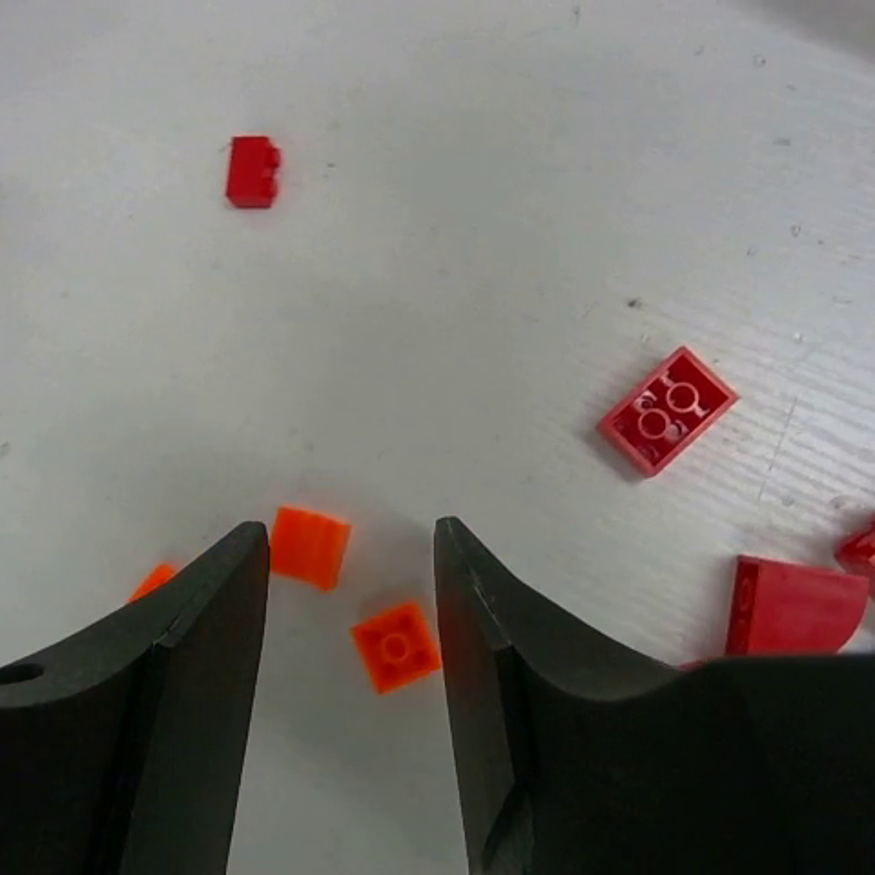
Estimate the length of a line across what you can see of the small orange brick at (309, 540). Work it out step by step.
True span ≈ 1.5 cm
Opposite edges: (298, 579), (317, 514)
Apparent span = √((317 - 298)² + (579 - 514)²) = 68 px
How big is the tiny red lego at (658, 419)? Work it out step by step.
True span ≈ 2.4 cm
Opposite edges: (623, 455), (708, 370)
Apparent span = √((708 - 623)² + (455 - 370)²) = 120 px
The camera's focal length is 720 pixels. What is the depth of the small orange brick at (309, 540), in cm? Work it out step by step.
Distance = focal length × true span / apparent span = 720 × 1.5 / 68 = 15.9 cm
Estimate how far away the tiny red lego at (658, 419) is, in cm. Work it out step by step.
Distance = focal length × true span / apparent span = 720 × 2.4 / 120 = 14.4 cm
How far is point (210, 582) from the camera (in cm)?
10.8
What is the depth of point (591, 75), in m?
0.170
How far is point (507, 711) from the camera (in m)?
0.064
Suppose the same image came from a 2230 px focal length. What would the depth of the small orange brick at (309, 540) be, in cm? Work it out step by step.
Distance = focal length × true span / apparent span = 2230 × 1.5 / 68 = 49.2 cm
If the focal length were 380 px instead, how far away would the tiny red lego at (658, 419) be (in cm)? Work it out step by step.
Distance = focal length × true span / apparent span = 380 × 2.4 / 120 = 7.6 cm
